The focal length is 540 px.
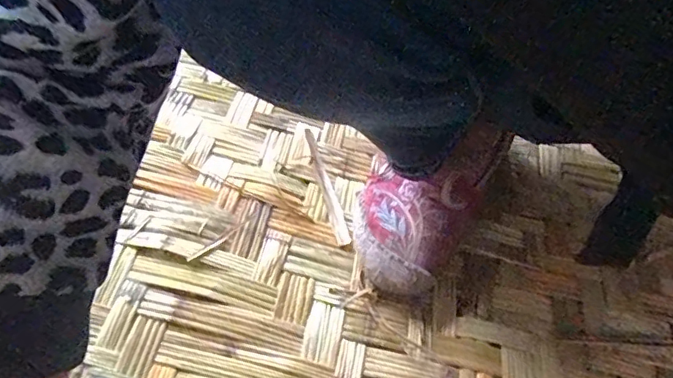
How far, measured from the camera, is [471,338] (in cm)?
41.5

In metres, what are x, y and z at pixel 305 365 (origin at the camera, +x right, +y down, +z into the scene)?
(-0.022, 0.126, 0.383)

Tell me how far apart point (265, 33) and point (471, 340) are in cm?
27.2

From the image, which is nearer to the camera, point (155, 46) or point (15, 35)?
point (15, 35)

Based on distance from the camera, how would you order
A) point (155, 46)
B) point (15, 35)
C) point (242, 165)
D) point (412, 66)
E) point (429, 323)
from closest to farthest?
1. point (15, 35)
2. point (155, 46)
3. point (412, 66)
4. point (429, 323)
5. point (242, 165)

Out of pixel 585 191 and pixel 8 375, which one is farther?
pixel 585 191

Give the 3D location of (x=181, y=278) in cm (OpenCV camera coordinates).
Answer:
(-11.8, 6.8, 40.8)

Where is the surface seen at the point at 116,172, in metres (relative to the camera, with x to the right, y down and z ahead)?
(-0.117, -0.009, 0.283)

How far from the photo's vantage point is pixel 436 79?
38.7 centimetres

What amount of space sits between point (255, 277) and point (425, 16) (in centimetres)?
23.2

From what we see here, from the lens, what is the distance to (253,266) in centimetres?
42.8

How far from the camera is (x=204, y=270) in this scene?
41.6 cm

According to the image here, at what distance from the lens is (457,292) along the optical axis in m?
0.443

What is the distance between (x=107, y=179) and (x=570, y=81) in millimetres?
324

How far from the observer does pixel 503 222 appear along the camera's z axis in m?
0.503

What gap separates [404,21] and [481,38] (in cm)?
6.1

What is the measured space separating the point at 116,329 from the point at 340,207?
0.693 ft

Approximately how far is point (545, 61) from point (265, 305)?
275 millimetres

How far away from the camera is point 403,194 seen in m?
0.455

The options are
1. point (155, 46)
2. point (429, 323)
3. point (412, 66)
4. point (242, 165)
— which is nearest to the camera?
point (155, 46)

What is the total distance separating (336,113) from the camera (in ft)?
1.211

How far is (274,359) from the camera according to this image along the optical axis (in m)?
0.382

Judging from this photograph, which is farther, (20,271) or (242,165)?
(242,165)
